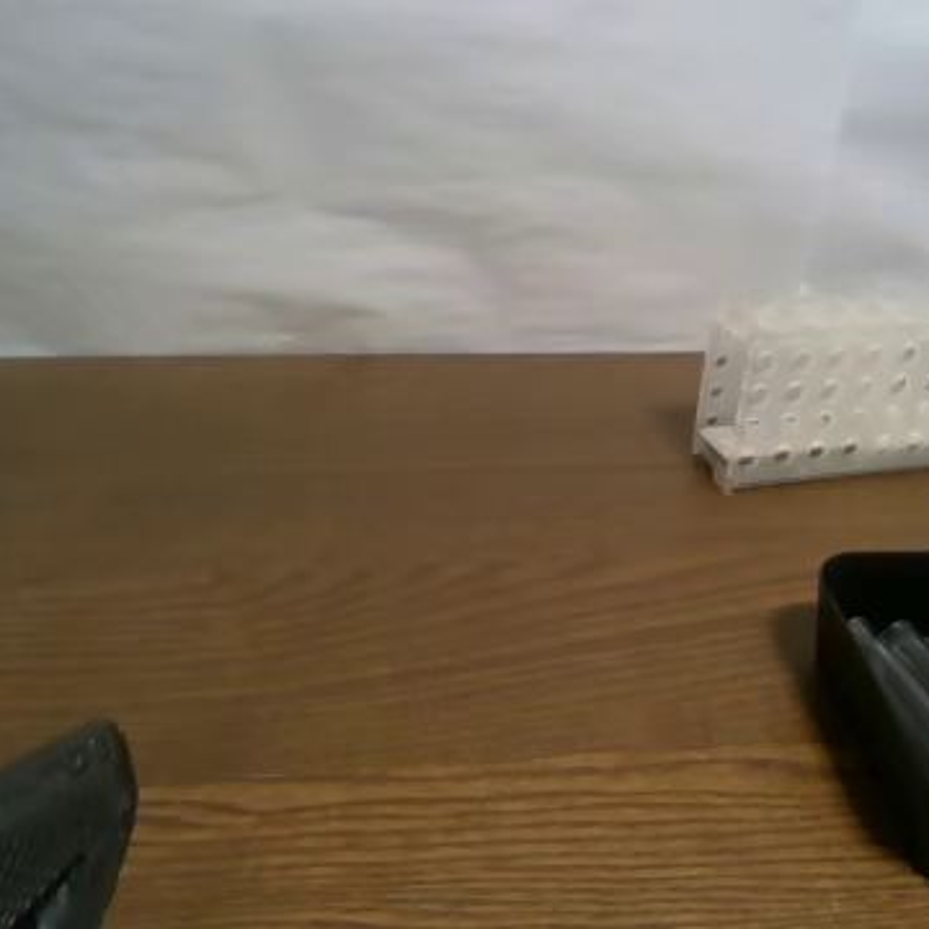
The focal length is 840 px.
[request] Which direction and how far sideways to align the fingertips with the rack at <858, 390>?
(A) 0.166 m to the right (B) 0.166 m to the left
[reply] A
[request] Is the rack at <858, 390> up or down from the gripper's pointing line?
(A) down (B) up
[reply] A
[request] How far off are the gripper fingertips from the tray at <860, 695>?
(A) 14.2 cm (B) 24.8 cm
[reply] B
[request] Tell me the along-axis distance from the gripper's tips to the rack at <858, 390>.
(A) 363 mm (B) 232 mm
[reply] A
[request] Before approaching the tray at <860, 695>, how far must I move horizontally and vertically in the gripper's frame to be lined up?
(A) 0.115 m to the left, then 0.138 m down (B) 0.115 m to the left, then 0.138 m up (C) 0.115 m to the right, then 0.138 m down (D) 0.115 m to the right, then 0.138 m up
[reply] C
